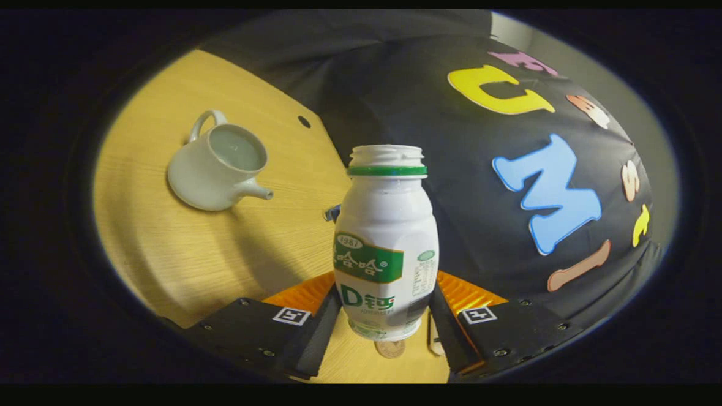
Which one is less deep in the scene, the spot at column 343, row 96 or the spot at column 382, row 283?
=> The spot at column 382, row 283
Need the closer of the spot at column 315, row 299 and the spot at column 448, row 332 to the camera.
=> The spot at column 448, row 332
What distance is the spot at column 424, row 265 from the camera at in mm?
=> 88 mm
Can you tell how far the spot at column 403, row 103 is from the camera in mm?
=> 478 mm
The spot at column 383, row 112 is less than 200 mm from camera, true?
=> Nope
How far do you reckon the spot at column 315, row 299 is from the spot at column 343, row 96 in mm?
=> 616 mm
